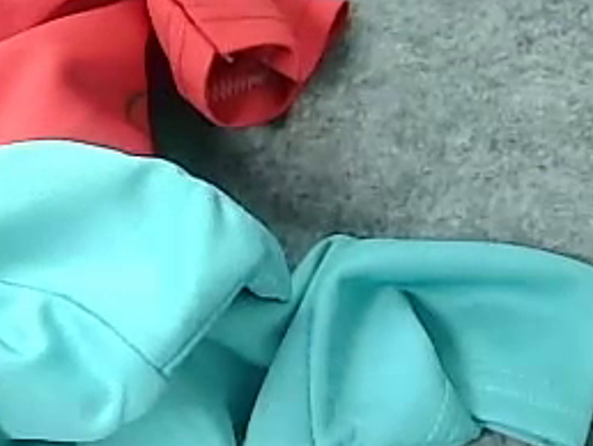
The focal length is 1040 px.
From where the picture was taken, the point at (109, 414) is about 23.7 centimeters away.
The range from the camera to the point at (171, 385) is 27.3 centimeters.
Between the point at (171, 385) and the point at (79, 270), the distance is 4.0 centimeters.
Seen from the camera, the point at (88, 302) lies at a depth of 25.1 centimeters.
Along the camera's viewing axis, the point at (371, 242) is 30.0 centimeters out.
